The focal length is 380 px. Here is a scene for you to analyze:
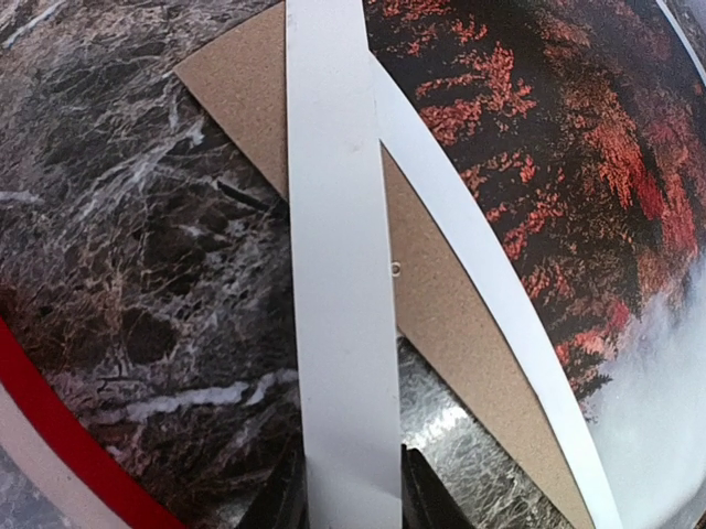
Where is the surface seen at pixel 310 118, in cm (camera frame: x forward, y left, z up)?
(10.3, 0.9, 4.2)

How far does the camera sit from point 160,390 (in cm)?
9.7

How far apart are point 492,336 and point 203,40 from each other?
0.445 ft

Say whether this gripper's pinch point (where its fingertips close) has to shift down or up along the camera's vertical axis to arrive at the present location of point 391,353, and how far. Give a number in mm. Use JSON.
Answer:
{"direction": "up", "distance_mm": 32}

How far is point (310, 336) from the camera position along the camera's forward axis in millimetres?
94

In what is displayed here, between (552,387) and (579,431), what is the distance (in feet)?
0.097

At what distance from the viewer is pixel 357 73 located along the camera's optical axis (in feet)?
0.351

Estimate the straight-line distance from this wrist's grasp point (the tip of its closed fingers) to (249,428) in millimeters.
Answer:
32

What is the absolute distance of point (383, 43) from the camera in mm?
111

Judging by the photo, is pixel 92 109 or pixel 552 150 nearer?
pixel 92 109

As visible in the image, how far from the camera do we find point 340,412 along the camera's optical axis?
91 millimetres

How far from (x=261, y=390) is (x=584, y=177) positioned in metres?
0.142

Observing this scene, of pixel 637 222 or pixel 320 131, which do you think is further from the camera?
pixel 637 222

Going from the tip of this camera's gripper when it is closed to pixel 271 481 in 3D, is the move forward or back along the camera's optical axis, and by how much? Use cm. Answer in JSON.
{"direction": "back", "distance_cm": 1.8}

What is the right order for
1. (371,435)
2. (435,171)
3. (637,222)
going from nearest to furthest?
1. (371,435)
2. (435,171)
3. (637,222)

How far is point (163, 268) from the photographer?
0.099 metres

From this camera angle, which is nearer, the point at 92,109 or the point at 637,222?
the point at 92,109

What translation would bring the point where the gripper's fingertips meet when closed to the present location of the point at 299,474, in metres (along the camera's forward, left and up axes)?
(-0.012, 0.013, 0.005)

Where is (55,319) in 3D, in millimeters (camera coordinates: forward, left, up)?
(90, 86, -16)

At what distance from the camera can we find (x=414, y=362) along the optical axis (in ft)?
0.369

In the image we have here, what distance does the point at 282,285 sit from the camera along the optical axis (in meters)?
0.106

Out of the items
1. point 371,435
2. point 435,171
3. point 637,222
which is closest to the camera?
point 371,435

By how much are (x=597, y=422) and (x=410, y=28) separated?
17.1cm

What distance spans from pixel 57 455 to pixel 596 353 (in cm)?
18.5

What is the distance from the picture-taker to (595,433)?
0.124 m

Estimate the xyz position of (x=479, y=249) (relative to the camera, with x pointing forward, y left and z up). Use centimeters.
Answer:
(11.4, -4.3, 0.5)

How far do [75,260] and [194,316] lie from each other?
0.041 m
